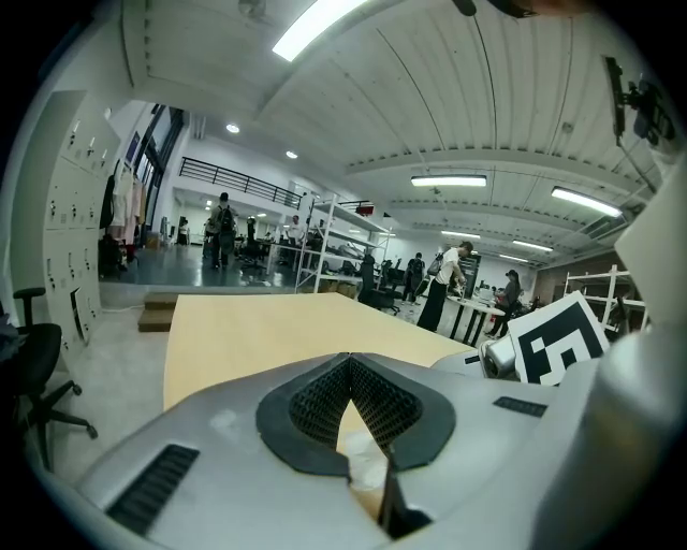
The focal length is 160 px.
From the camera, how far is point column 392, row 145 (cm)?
It's 202.7 cm away.

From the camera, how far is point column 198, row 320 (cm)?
It's 42.9 cm away.

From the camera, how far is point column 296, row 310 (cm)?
It's 76.9 cm away.

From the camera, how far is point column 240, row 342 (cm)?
It's 41.8 cm away.

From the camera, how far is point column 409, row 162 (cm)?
It's 215.3 cm away.

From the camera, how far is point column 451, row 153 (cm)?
It's 171.7 cm away.

